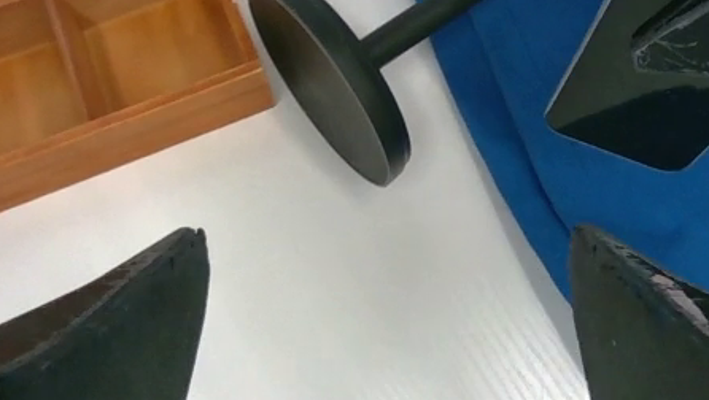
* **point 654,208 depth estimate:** 34.2cm
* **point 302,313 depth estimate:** 35.7cm
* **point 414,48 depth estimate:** 39.3cm
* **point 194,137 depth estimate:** 38.1cm
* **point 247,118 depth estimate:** 38.5cm
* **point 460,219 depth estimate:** 36.6cm
